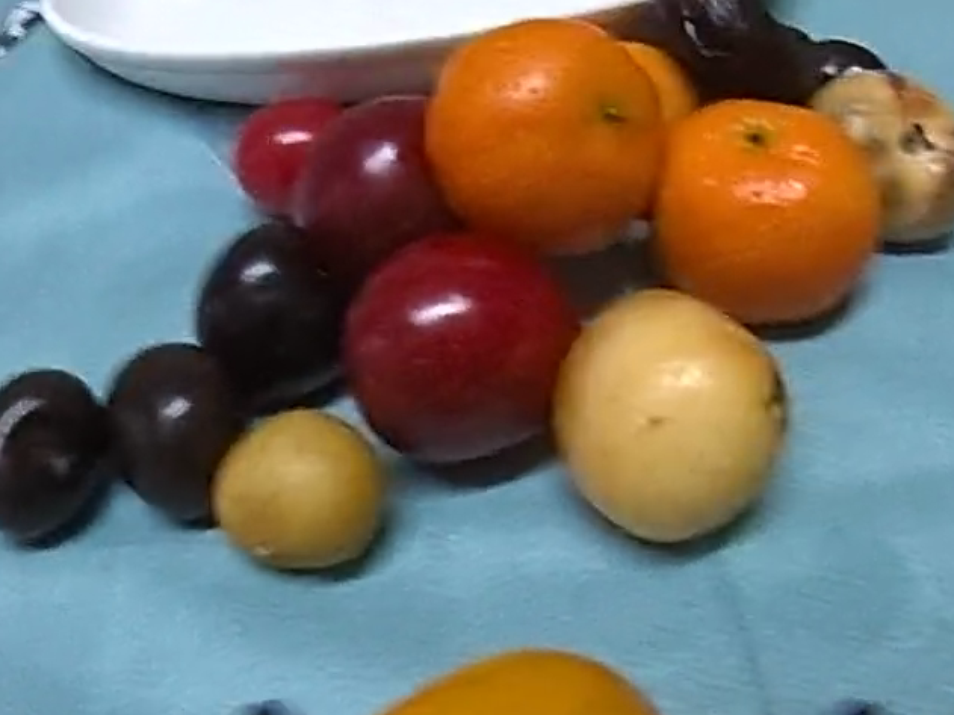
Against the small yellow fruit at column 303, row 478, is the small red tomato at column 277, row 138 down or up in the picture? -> up
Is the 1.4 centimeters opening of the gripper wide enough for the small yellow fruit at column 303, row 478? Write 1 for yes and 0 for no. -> 0
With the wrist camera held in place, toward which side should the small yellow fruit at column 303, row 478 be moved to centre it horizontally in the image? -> right
